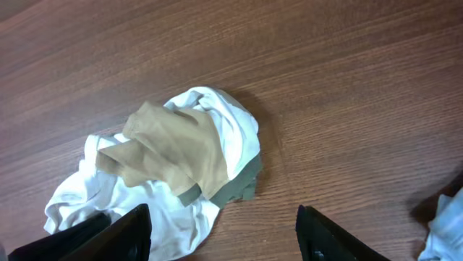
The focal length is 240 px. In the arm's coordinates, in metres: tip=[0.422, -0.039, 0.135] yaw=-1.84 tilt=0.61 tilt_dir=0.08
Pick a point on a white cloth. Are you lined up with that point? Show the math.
White cloth: pixel (444, 242)
Going straight down, the gripper lands at: (263, 185)
Error right in the image: about 0.143 m
Error up in the image: about -0.038 m
Image right, in the arm's axes = (cos(yaw), sin(yaw)) = (cos(-1.84), sin(-1.84)) = (-0.266, -0.964)
Image up, in the arm's axes = (-sin(yaw), cos(yaw)) = (0.964, -0.266)
Move = error right * image right + error up * image up = 0.143 * (-0.266, -0.964) + (-0.038) * (0.964, -0.266) = (-0.075, -0.128) m
Target = tip + move = (0.422, -0.039) + (-0.075, -0.128) = (0.347, -0.167) m
Distance to move = sqrt((-0.075)^2 + (-0.128)^2) = 0.148 m
Lined up (within 0.02 m)? 0.148 >= 0.02, so no
